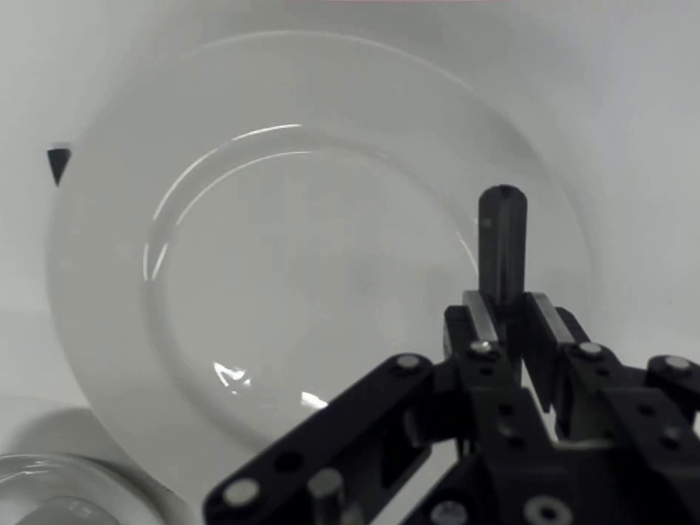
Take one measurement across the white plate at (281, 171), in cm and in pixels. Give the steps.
Physical size ≈ 24.6 cm
Opposite edges: (62, 343), (508, 121)
Size in pixels = √((508 − 62)² + (343 − 121)²) = 498 px
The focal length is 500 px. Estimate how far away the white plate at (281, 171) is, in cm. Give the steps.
Distance = focal length × physical size ÷ size in pixels = 500 × 24.6 ÷ 498 = 24.7 cm
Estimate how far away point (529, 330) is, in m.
0.158
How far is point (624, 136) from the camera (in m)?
0.225
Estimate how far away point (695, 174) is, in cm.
22.7
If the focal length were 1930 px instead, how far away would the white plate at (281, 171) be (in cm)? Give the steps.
Distance = focal length × physical size ÷ size in pixels = 1930 × 24.6 ÷ 498 = 95.3 cm
